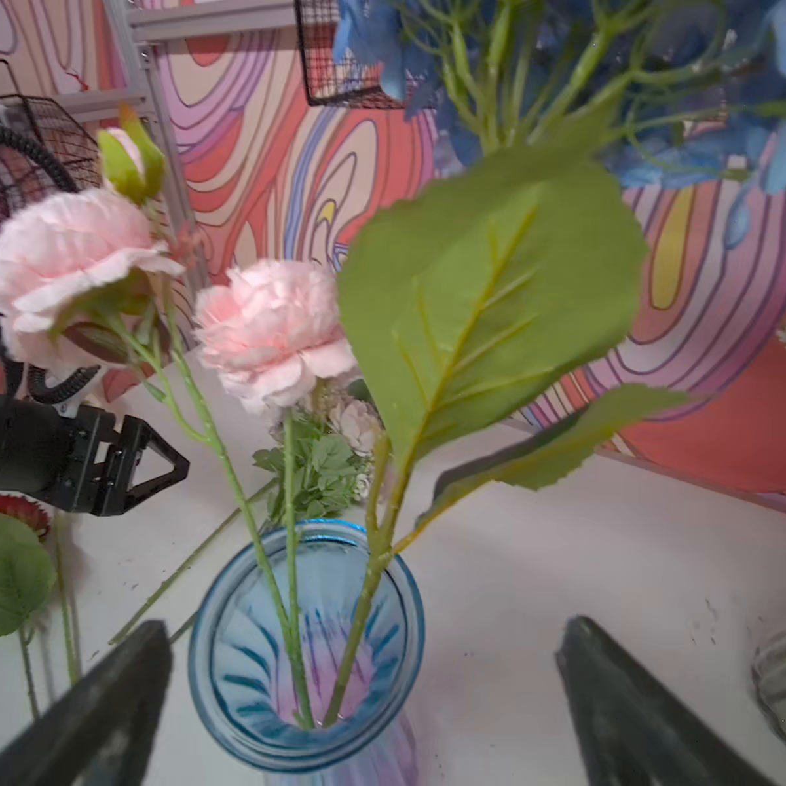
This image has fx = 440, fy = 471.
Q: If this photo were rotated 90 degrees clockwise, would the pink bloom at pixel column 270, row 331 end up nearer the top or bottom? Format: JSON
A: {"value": "top"}
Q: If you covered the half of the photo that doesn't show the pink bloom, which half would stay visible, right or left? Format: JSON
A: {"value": "left"}
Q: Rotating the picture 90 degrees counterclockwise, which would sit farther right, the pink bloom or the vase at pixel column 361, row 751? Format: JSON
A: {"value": "the vase"}
